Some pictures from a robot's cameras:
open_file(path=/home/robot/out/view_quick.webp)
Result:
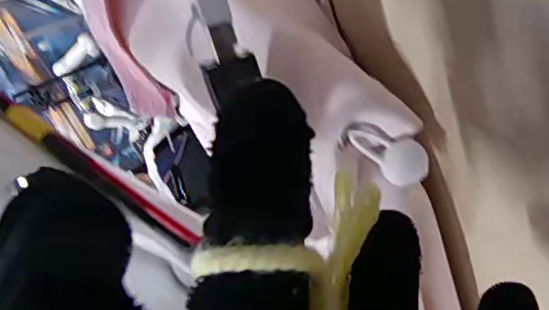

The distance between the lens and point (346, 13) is twenty-five centimetres.
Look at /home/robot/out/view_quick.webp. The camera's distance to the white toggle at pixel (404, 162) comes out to twenty-two centimetres.
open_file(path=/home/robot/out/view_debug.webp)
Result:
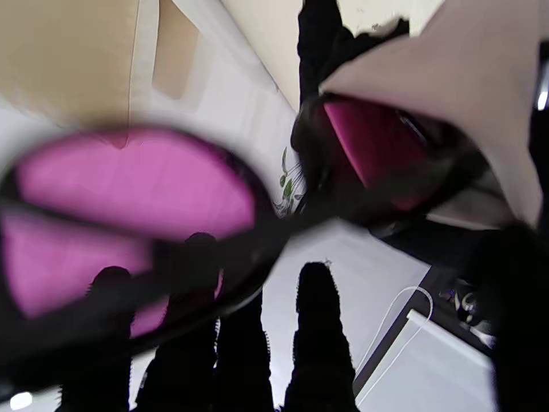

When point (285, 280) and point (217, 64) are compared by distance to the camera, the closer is point (217, 64).
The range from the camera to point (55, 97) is thirty-one centimetres.
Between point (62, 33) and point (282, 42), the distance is thirty-five centimetres.
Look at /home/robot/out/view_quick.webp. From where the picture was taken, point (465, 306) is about twenty-six centimetres away.
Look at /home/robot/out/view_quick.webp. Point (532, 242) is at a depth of eighteen centimetres.
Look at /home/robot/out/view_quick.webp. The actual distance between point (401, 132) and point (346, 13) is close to six centimetres.
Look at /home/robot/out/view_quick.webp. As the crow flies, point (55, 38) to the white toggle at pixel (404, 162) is four hundred thirty-six centimetres.
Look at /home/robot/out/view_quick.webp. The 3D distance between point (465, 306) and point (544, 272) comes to nine centimetres.
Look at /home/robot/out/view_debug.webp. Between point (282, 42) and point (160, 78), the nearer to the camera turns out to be point (160, 78).
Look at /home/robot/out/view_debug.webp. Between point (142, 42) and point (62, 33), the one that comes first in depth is point (62, 33).
